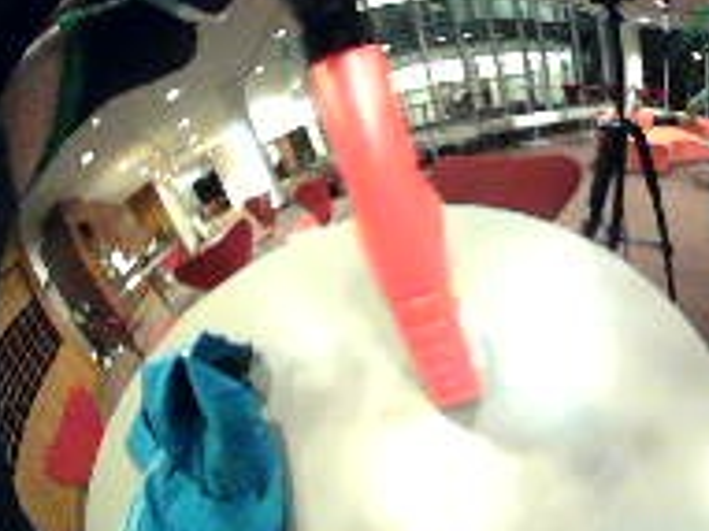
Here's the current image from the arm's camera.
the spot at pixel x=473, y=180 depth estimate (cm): 79
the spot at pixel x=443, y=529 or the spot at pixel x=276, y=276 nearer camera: spot at pixel x=443, y=529
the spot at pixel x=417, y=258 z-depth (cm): 15
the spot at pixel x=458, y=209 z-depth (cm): 51
